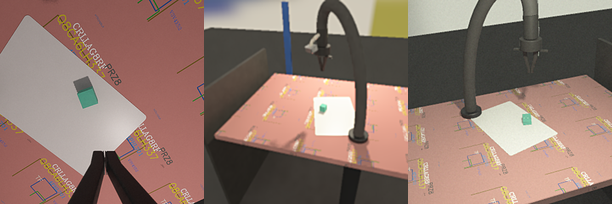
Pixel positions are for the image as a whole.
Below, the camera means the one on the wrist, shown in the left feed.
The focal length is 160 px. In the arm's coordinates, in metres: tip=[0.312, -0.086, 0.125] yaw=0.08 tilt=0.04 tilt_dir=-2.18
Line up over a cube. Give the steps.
Cube: at (87, 97)
Spot straight below the gripper: (98, 98)
Error right in the image ≈ -0.022 m
Error up in the image ≈ 0.010 m
Image right, in the arm's axes = (cos(yaw), sin(yaw)) = (cos(0.08), sin(0.08)) = (0.997, 0.080)
Image up, in the arm's axes = (-sin(yaw), cos(yaw)) = (-0.080, 0.997)
Move = error right * image right + error up * image up = -0.022 * (0.997, 0.080) + 0.010 * (-0.080, 0.997) = (-0.023, 0.008) m
New position = tip + move = (0.312, -0.086) + (-0.023, 0.008) = (0.289, -0.078) m
Distance to move = sqrt((-0.023)^2 + 0.008^2) = 0.024 m
Lined up before the move (within 0.02 m)? 0.024 >= 0.02, so no
